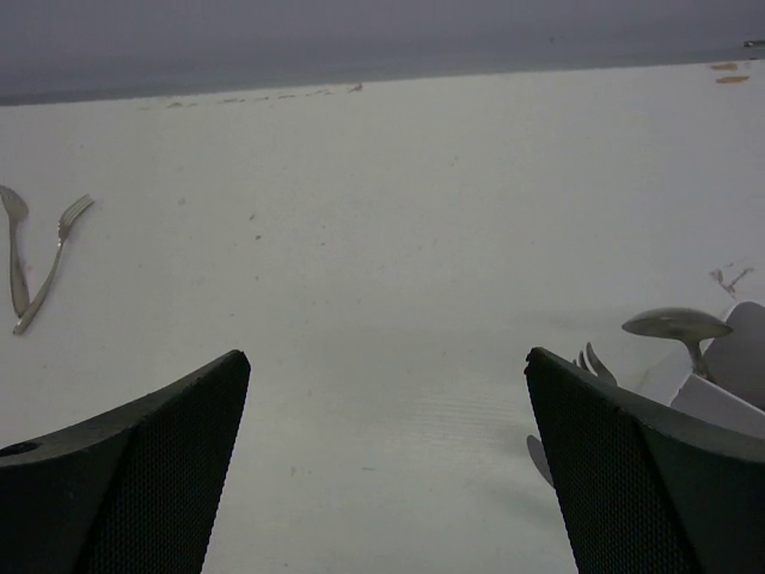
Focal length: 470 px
> Which side of the spoon at (675, 327) is its far side from the gripper, right or left, as the camera sees it?
Right
> To remove the fork at (592, 360) from the shot by discarding one half, left or right, which half goes?
Right
